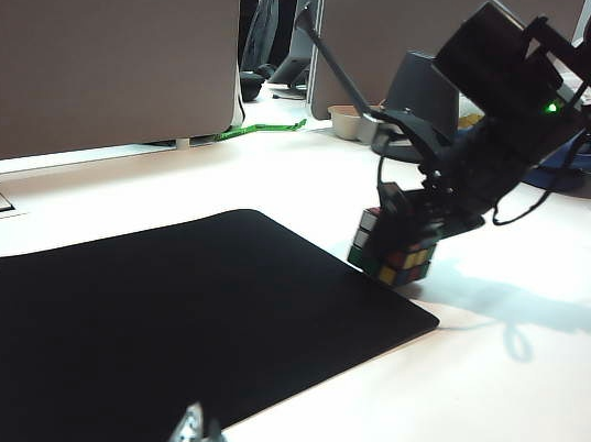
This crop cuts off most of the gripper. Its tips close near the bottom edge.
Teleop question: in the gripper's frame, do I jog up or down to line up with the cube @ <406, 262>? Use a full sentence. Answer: To aim directly at the cube @ <406, 262>, the end effector must shift, in its own frame, down.
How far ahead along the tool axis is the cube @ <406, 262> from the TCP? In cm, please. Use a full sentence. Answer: In the gripper's forward direction, the gap from the tips to the cube @ <406, 262> measures 31.5 cm.
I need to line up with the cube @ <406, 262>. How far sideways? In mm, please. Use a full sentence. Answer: Taken left-right from the claw, the cube @ <406, 262> is located 146 mm right.
